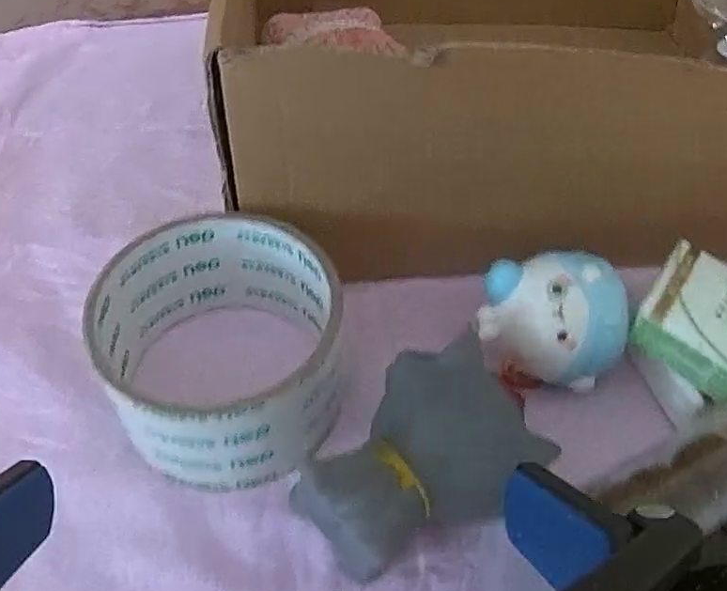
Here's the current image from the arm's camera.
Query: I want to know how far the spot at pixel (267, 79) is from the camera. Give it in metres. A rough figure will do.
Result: Roughly 0.20 metres.
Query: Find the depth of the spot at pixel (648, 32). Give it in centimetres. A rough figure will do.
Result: Around 42 centimetres.
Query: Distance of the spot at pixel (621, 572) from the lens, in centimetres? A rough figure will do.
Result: About 8 centimetres.
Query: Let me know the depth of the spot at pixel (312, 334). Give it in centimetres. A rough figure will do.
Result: Around 26 centimetres.
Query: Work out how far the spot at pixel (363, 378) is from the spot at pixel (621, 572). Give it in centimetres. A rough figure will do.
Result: Straight line: 17 centimetres.
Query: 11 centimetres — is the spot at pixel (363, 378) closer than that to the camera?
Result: nope
